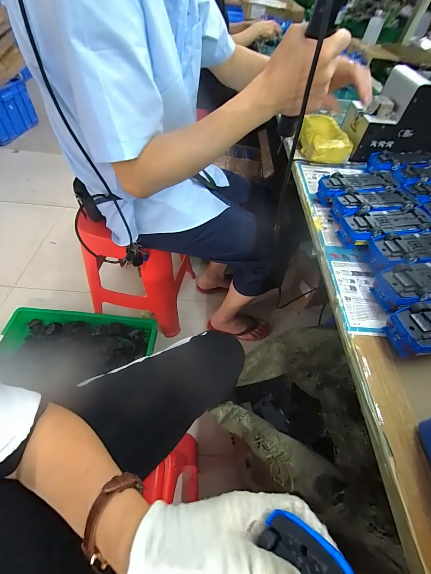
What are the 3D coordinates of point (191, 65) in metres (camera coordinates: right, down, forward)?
(-0.056, -0.523, 0.597)

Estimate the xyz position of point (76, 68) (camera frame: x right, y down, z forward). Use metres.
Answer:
(-0.182, -0.285, 0.330)

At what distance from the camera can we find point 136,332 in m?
1.021

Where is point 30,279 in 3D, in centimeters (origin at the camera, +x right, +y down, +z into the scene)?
(-87.4, -3.7, 119.3)

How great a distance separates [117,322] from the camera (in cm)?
101.7

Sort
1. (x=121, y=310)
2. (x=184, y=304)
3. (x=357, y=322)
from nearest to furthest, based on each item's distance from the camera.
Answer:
(x=357, y=322) < (x=121, y=310) < (x=184, y=304)

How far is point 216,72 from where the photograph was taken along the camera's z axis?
65.6 cm

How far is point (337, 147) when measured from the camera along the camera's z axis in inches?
20.40

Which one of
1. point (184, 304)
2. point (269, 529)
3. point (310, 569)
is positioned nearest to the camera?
point (310, 569)

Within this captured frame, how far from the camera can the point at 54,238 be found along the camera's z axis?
132.2 centimetres

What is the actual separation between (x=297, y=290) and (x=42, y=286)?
118.6cm

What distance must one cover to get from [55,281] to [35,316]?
244 mm

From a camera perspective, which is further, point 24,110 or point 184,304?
point 24,110

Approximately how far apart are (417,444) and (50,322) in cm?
114.5

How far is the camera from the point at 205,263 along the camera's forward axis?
4.337 ft

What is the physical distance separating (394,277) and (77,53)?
0.479 metres

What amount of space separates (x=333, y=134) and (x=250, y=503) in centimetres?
67.6

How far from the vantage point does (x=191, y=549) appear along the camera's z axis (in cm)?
15.4

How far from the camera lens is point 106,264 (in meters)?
1.151

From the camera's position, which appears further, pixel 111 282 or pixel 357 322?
pixel 111 282

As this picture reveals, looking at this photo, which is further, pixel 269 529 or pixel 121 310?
pixel 121 310

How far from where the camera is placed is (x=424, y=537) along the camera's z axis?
0.642 ft

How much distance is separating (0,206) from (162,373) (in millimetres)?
1459
